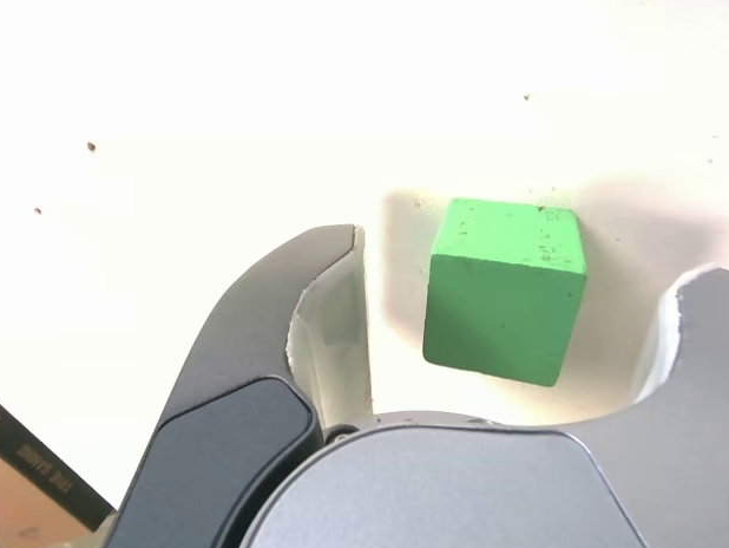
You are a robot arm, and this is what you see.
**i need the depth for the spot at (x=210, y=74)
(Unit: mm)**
160 millimetres.

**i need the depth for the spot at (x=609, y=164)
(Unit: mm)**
137 millimetres.

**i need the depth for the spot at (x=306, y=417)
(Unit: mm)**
67 millimetres.

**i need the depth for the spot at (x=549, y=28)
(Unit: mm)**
124 millimetres.

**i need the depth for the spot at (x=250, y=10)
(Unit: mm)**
145 millimetres.

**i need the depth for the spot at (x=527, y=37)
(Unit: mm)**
127 millimetres.

